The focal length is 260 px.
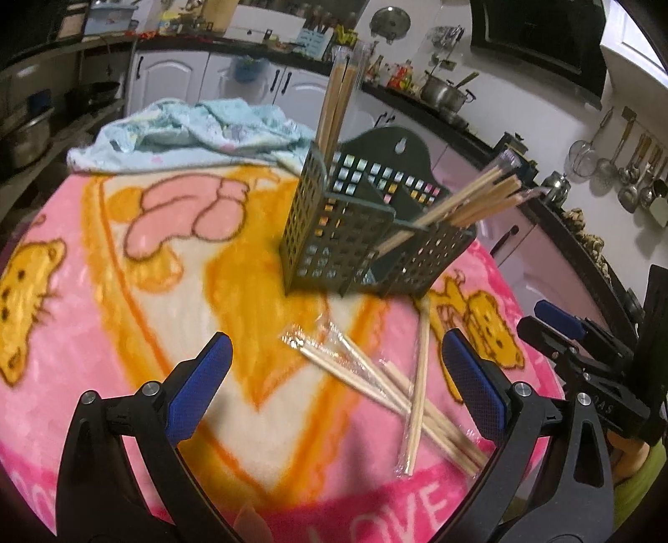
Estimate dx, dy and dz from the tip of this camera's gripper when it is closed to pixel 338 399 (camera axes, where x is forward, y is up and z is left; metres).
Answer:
(0.053, -0.070, -0.004)

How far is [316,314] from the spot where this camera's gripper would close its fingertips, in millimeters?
104

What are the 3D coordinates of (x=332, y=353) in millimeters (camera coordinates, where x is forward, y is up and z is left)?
(208, -74, 1)

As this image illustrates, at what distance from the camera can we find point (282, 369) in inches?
7.27

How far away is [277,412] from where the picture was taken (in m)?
0.158

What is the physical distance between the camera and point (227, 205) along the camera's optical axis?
0.287m

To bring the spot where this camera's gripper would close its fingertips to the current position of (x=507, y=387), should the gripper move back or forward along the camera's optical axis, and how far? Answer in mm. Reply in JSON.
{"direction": "back", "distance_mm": 63}

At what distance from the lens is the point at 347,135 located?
128.2cm

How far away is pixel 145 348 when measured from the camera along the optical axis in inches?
5.72

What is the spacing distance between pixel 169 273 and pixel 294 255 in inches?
4.60

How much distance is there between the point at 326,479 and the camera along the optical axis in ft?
0.436

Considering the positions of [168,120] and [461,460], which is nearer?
[461,460]

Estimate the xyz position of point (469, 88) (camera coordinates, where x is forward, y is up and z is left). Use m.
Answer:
(1.112, 1.068, -0.820)

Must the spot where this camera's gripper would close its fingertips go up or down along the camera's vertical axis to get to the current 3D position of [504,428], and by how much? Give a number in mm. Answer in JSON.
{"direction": "down", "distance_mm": 17}

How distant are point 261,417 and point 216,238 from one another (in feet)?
0.588

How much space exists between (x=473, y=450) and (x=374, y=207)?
24.2 cm

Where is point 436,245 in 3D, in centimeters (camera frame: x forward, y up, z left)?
(24.2, 2.0, -10.2)

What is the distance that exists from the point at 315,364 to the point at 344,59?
24.2 centimetres

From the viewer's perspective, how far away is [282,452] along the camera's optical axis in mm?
139

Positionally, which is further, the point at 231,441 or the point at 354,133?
the point at 354,133

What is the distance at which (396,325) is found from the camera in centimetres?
26.1

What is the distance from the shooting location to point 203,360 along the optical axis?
0.289 ft

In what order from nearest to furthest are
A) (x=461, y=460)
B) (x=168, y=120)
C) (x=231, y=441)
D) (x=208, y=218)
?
(x=231, y=441) → (x=461, y=460) → (x=208, y=218) → (x=168, y=120)

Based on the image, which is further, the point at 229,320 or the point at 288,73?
the point at 288,73

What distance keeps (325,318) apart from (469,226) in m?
0.175

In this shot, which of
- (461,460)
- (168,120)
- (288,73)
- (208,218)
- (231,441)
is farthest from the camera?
(288,73)

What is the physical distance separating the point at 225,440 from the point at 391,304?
0.214 meters
